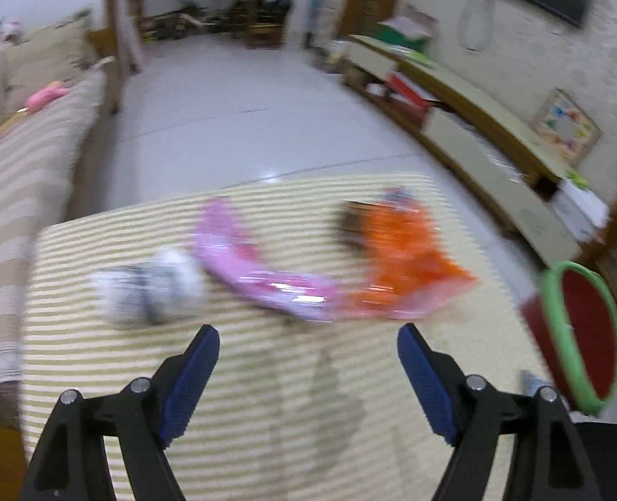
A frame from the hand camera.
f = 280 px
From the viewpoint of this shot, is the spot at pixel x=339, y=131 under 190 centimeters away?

yes

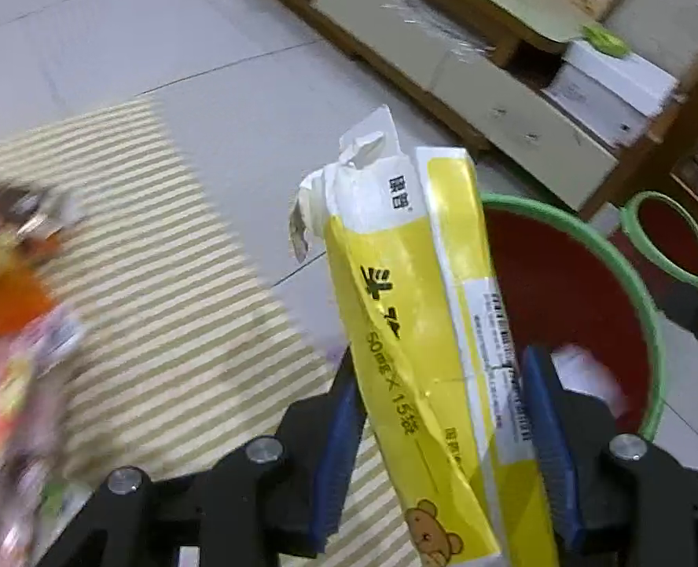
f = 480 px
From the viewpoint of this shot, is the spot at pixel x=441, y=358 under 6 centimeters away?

no

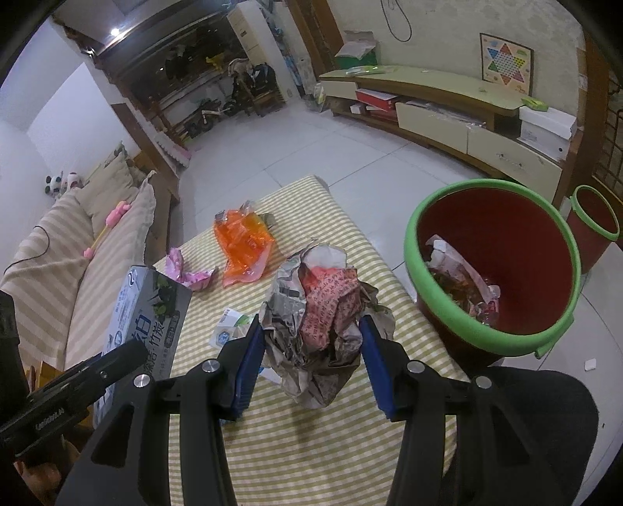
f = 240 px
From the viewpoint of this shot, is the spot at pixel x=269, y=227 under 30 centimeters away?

no

